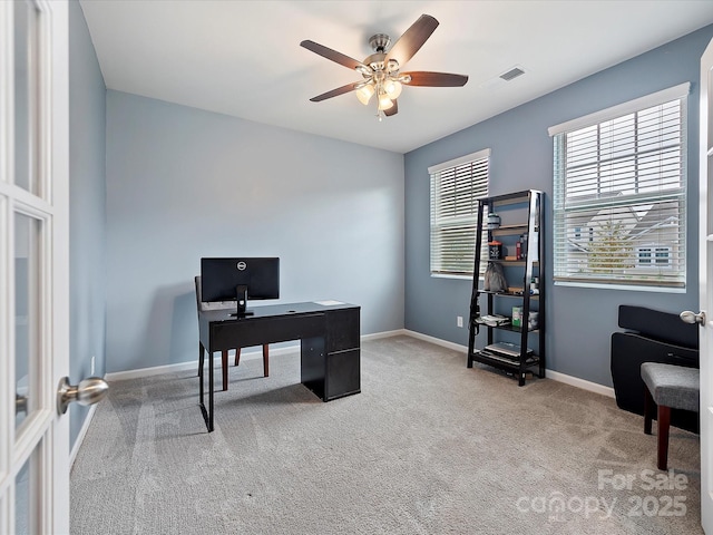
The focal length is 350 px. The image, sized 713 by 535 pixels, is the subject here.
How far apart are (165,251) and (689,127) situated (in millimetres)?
4368

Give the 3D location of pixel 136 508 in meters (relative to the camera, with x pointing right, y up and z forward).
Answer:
(-1.01, -1.10, 1.59)

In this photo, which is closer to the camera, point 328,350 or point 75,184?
point 75,184

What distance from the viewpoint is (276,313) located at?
102 inches

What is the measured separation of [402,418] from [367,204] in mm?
2936

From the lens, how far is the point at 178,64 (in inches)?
108

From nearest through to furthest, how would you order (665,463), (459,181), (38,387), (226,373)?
(38,387) < (665,463) < (226,373) < (459,181)

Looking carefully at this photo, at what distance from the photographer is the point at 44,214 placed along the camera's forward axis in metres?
0.61

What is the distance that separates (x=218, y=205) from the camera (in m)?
3.67

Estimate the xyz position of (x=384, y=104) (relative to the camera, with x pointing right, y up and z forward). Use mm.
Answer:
(213, 1226, 2611)

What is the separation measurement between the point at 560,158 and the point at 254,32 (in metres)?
2.74

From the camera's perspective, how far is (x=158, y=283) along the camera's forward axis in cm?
339

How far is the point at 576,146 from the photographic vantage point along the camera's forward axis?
3053 mm

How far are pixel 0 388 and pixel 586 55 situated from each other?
11.6 feet

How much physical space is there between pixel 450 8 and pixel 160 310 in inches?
136

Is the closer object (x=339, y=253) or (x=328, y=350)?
(x=328, y=350)

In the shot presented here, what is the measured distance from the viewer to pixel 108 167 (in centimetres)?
317

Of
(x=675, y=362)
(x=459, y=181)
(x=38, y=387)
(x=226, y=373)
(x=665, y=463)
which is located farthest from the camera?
(x=459, y=181)

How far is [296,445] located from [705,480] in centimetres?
194

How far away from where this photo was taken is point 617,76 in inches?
108

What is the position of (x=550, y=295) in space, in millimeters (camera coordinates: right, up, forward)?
(1809, -264, 3236)

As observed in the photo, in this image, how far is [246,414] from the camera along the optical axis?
8.36 ft

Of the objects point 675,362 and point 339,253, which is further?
point 339,253
